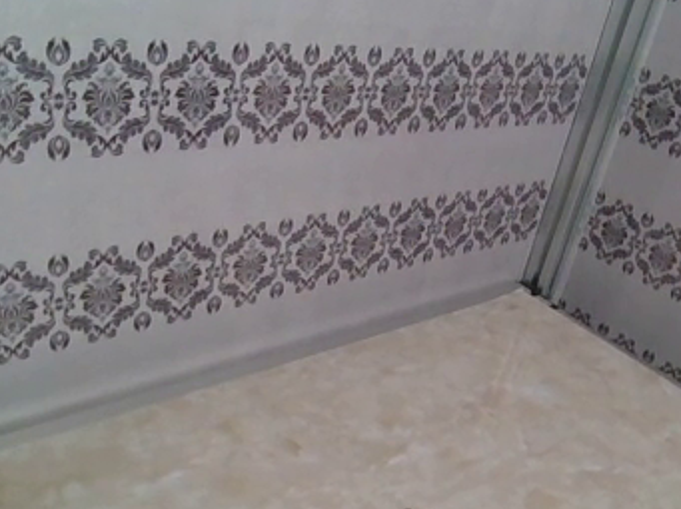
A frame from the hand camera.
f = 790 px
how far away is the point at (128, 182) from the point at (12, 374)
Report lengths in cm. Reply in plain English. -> About 14.6 centimeters.
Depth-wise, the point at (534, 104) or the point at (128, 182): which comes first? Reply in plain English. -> Pretty sure it's the point at (128, 182).
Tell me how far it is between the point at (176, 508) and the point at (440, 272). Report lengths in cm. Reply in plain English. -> Best guess: 39.6 centimeters.
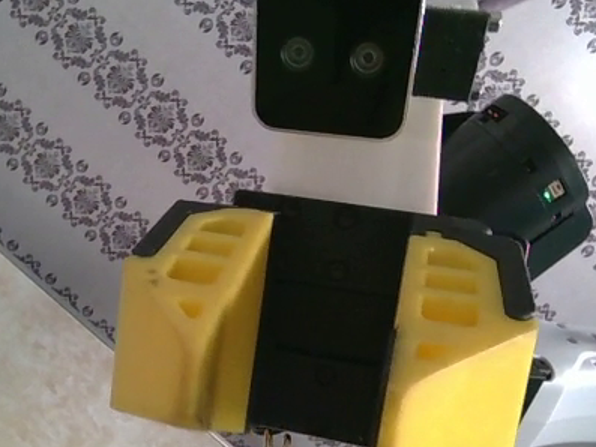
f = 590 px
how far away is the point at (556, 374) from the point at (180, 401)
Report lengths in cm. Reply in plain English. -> About 25.1 centimeters.
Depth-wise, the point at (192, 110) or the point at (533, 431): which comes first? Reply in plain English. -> Pretty sure it's the point at (533, 431).
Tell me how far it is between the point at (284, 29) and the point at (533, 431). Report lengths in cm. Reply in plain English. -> Best guess: 24.6 centimeters.
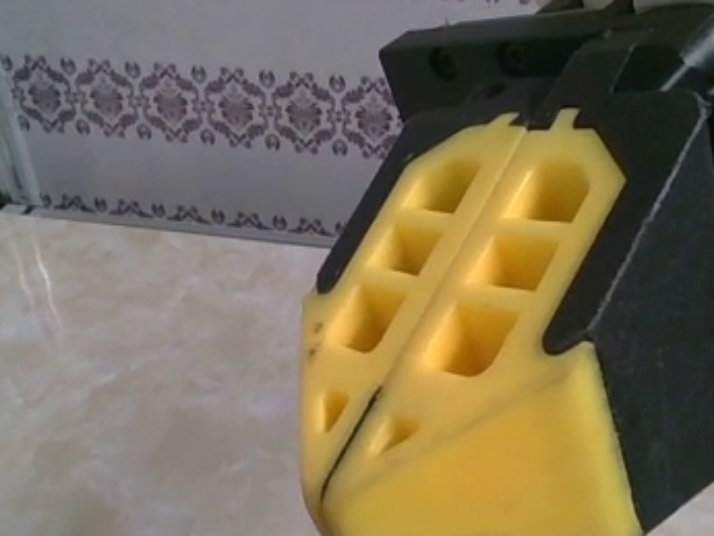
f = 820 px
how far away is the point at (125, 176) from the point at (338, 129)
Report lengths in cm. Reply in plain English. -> About 21.6 centimeters.
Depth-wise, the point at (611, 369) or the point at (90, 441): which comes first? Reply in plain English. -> Pretty sure it's the point at (611, 369).
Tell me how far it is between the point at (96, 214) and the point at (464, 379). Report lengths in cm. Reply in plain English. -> Best guess: 74.9 centimeters.
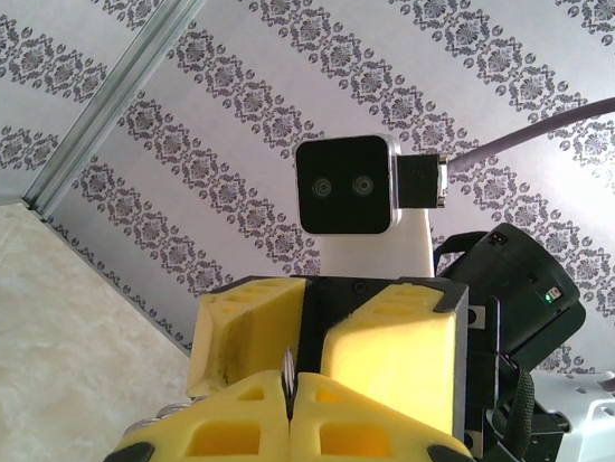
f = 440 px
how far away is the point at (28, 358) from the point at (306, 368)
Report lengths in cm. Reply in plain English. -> About 38.8 centimeters.
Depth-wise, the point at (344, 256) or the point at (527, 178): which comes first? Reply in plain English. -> Pretty sure it's the point at (344, 256).
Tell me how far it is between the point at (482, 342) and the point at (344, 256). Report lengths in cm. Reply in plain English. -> Best guess: 6.6 centimeters.
